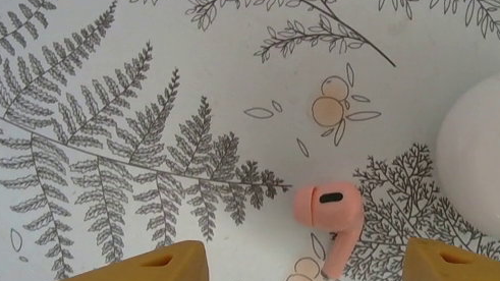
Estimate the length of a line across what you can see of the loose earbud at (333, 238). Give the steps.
True size ≈ 3.2 cm
Endpoints: (324, 184), (340, 277)
Size in pixels = √((340 - 324)² + (277 - 184)²) = 94 px
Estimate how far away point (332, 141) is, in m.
0.129
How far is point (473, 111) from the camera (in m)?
0.108
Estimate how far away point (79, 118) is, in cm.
13.6
